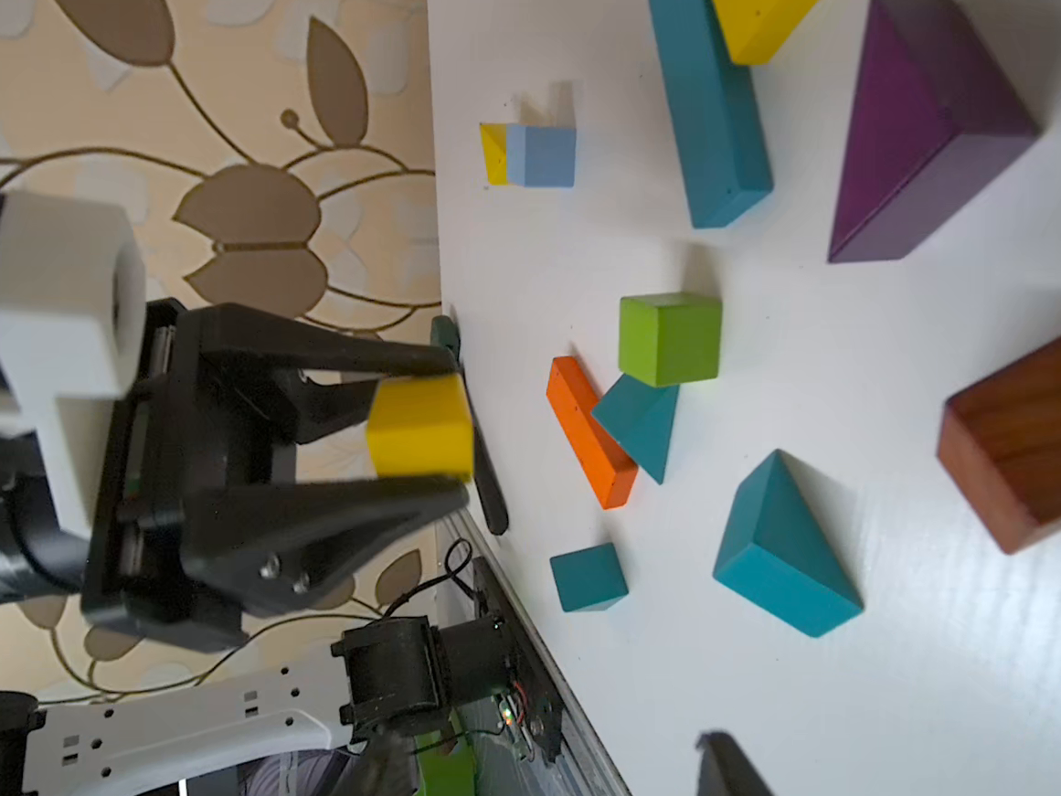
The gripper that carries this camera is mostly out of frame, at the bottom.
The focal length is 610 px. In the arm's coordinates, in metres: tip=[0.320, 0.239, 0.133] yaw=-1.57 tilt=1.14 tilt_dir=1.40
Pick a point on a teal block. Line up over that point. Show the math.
Teal block: at (780, 568)
Where the gripper would land: (1038, 580)
Error right in the picture ≈ -0.058 m
Error up in the picture ≈ -0.024 m
Picture right, in the arm's axes = (cos(yaw), sin(yaw)) = (cos(-1.57), sin(-1.57)) = (0.001, -1.000)
Picture up, in the arm's axes = (-sin(yaw), cos(yaw)) = (1.000, 0.001)
Move = error right · picture right + error up · picture up = -0.058 · (0.001, -1.000) + (-0.024) · (1.000, 0.001) = (-0.024, 0.058) m
New position = tip + move = (0.320, 0.239) + (-0.024, 0.058) = (0.296, 0.297) m
Distance to move = √((-0.024)² + 0.058²) = 0.063 m
Lined up to begin with (within 0.02 m)? 0.063 ≥ 0.02, so no
